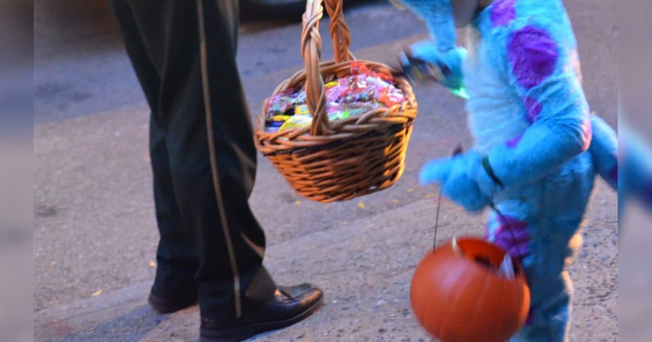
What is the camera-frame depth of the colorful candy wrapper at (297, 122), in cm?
228.6
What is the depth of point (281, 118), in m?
2.395
